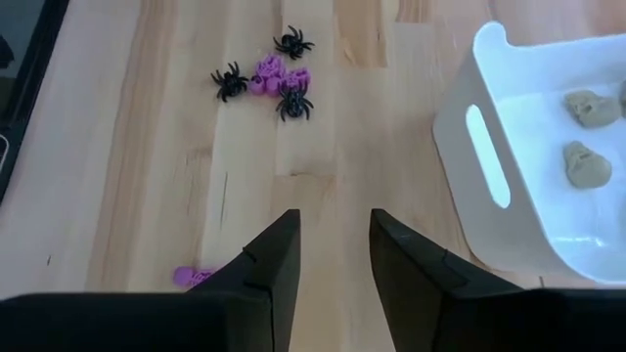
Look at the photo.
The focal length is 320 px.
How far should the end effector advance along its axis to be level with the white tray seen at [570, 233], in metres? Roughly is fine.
0.09 m
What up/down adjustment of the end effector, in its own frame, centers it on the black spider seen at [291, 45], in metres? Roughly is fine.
Up 0.06 m
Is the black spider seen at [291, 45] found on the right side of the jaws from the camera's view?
No
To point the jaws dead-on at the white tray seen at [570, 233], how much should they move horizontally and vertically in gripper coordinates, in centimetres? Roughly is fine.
Right 16 cm / down 6 cm
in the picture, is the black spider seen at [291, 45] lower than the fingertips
No
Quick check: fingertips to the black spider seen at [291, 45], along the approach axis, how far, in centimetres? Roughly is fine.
18 cm
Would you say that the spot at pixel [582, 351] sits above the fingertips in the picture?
No
